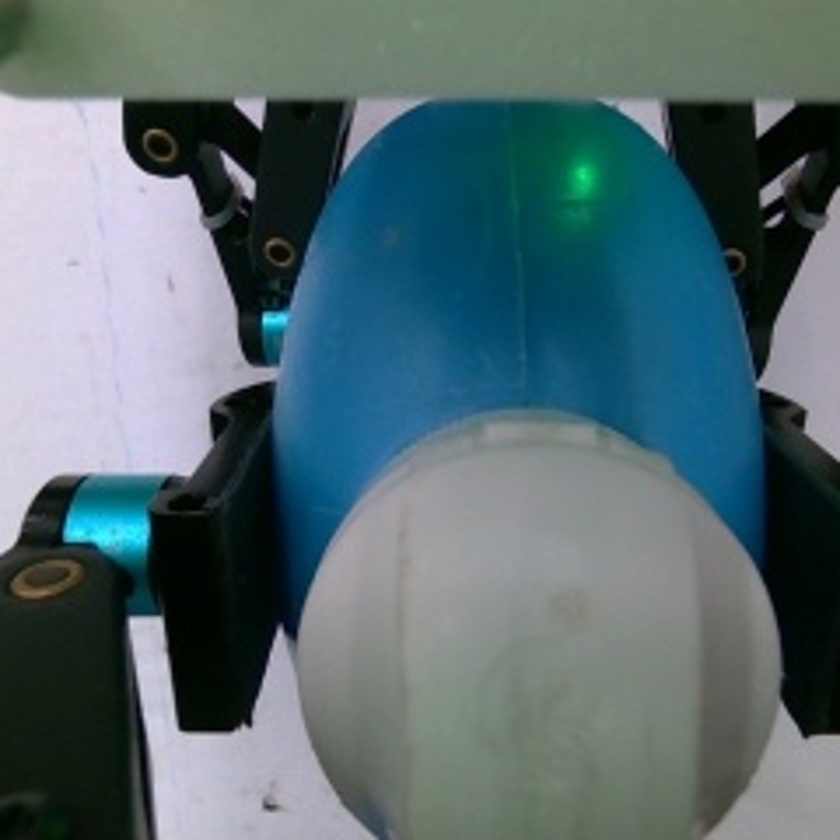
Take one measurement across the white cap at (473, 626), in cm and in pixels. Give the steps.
Real size: about 4.0 cm
Opposite edges: (302, 626), (771, 626)
Size in the image = 771 - 302 = 469 px
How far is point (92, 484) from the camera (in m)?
0.088
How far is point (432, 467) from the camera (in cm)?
6.7
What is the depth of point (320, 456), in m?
0.082
